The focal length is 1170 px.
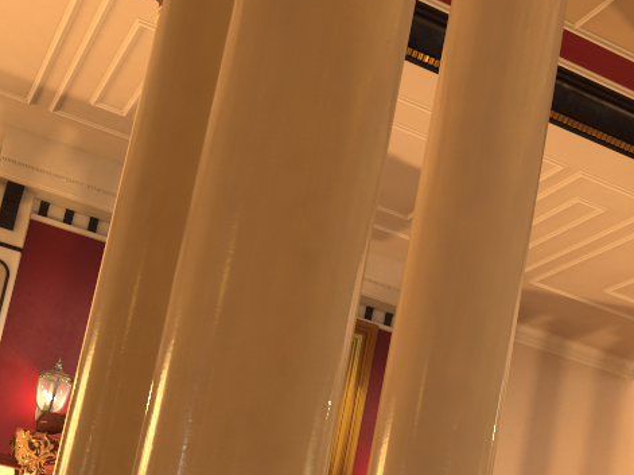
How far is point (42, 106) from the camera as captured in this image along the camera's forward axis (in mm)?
10535

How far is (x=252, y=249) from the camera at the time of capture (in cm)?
212

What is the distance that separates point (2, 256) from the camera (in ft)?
35.8

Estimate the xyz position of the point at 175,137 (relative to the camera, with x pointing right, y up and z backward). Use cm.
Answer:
(-35, 23, -305)

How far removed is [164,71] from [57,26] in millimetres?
6379

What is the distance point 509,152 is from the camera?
3410 mm

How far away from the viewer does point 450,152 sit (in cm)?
344

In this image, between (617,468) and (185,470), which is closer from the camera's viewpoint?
(185,470)

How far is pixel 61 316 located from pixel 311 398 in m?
9.30

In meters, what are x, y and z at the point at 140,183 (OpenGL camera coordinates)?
(-0.44, 0.12, -3.03)

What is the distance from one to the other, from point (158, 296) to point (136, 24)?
6.35 metres

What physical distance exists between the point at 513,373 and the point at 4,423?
18.4ft

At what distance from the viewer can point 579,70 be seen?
319 inches

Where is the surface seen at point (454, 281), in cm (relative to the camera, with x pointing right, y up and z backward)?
(38, -12, -326)

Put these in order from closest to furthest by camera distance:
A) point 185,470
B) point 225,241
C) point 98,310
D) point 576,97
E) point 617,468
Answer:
point 185,470, point 225,241, point 98,310, point 576,97, point 617,468

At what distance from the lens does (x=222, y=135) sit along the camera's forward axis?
2257 mm

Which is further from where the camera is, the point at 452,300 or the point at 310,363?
the point at 452,300

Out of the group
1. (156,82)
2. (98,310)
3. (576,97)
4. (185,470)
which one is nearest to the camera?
(185,470)

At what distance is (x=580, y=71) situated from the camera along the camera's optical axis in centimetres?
810

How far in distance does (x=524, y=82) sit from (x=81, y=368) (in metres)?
1.50

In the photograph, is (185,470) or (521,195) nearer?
(185,470)

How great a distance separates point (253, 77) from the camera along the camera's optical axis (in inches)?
89.2

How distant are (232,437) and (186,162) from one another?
3.82ft
